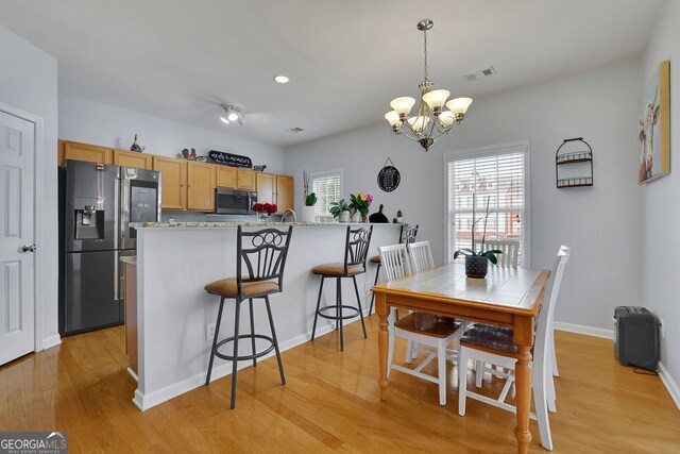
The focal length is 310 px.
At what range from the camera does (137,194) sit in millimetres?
3732

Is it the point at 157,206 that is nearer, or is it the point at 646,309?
the point at 646,309

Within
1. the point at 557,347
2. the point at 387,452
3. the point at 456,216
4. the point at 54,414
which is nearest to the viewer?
the point at 387,452

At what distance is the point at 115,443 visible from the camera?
1.63 m

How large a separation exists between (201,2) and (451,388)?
3.21 m

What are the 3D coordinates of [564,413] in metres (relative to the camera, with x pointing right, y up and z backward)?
(1.36, -1.12, -1.90)

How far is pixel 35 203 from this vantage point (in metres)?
2.83

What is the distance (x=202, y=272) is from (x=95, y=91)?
3.08 meters

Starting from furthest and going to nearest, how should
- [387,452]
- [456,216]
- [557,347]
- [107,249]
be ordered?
[456,216] > [107,249] > [557,347] > [387,452]

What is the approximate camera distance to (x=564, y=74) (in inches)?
129

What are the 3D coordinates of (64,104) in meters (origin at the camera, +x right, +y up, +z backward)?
(-3.31, 1.47, -3.78)

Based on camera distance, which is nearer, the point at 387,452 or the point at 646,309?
the point at 387,452

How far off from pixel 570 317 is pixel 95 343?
4797 mm

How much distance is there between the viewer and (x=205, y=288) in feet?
7.17

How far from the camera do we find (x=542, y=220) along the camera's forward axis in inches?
137

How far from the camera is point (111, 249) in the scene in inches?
138

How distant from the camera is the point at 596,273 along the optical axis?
3.18 meters

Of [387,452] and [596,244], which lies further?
[596,244]

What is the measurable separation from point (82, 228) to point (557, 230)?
507cm

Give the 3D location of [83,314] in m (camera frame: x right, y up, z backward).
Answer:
(-2.70, -0.92, -3.32)

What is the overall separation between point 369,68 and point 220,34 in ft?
4.57

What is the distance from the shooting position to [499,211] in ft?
12.3

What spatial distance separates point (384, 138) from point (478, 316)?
12.1 ft
